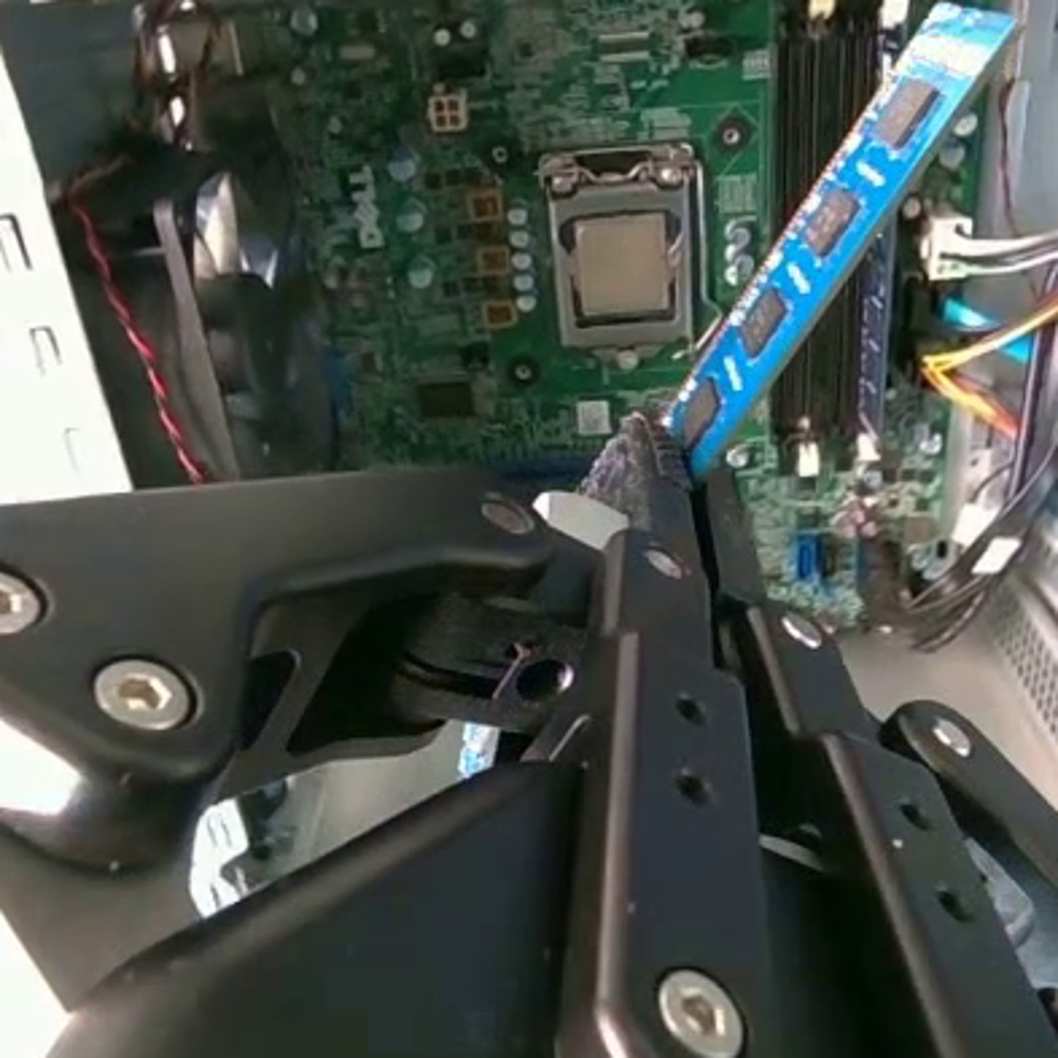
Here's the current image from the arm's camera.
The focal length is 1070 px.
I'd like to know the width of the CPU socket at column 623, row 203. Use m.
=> 0.046 m.
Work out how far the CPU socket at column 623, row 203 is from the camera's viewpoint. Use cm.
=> 34.4 cm.
